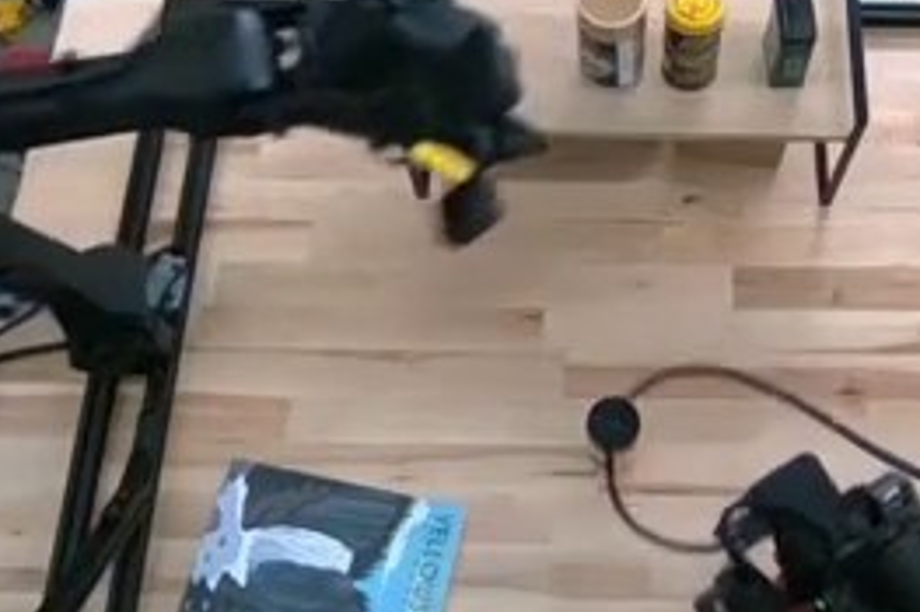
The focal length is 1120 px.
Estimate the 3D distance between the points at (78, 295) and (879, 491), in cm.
62.9
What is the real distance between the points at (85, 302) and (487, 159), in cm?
35.5
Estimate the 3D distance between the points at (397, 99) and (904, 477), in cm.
44.3
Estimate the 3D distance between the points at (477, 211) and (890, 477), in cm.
34.7
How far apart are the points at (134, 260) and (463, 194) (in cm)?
34.9
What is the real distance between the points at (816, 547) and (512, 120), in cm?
37.3
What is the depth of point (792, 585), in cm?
75.6
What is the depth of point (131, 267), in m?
0.93
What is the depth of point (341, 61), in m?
0.71
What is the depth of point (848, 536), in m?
0.73
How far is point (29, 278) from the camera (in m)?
0.83
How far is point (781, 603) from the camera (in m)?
0.75
